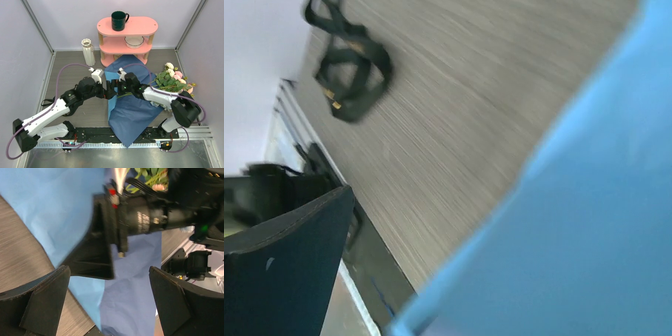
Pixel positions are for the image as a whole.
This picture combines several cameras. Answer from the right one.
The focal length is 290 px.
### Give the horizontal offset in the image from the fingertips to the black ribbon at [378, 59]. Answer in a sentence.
The left/right gap between the gripper fingers and the black ribbon at [378, 59] measures 69 millimetres left.

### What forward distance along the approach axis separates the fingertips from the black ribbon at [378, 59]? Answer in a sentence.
Looking down the gripper's axis, the fingertips are behind the black ribbon at [378, 59] by 226 millimetres.

